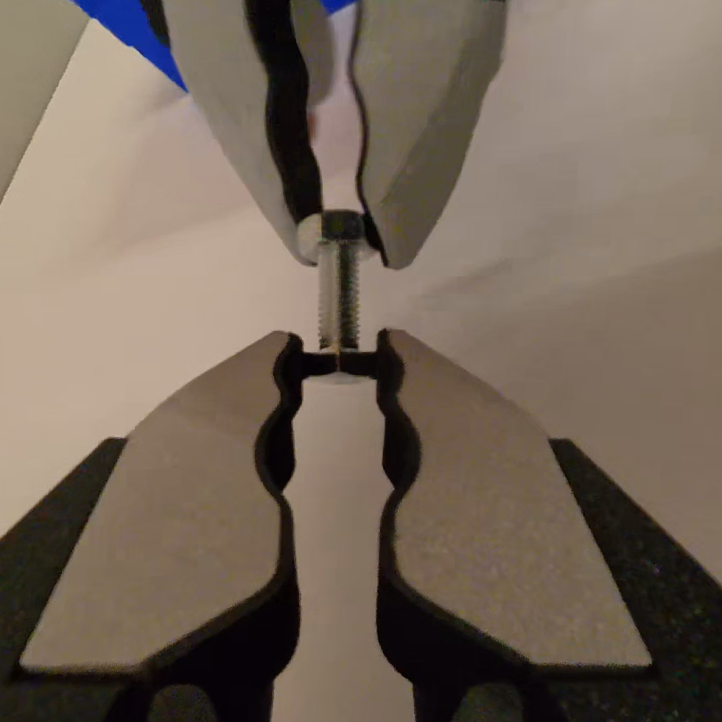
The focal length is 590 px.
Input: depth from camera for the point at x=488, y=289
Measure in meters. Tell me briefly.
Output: Looks like 0.205 m.
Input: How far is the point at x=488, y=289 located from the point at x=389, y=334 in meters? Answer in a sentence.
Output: It's about 0.088 m.
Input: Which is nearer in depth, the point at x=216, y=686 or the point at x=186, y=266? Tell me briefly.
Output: The point at x=216, y=686.
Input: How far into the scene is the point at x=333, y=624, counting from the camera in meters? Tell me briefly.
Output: Roughly 0.177 m from the viewpoint.
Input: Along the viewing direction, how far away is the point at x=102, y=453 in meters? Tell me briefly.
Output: Estimated at 0.091 m.
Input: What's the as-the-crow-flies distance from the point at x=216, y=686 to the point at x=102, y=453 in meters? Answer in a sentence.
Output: It comes to 0.042 m.
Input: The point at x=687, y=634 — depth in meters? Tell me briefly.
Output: Looks like 0.067 m.
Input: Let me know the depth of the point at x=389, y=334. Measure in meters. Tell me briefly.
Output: 0.127 m, roughly.
